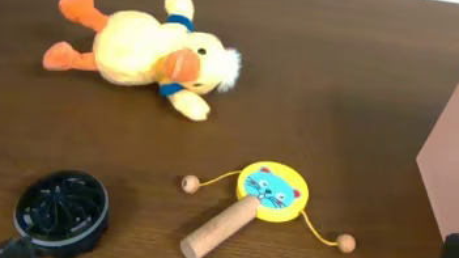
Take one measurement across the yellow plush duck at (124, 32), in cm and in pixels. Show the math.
Actual size ≈ 15.3 cm
Endpoints: (61, 11), (238, 72)
Size in the image = √((238 - 61)² + (72 - 11)²) = 187 px
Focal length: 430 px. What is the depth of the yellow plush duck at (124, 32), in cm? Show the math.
Depth = focal length · actual size / size in the image = 430 · 15.3 / 187 = 35.2 cm
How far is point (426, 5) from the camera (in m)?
0.58
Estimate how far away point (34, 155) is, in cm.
29.9
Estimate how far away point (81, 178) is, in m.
0.26
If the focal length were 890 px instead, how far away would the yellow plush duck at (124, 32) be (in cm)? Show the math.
Depth = focal length · actual size / size in the image = 890 · 15.3 / 187 = 72.8 cm
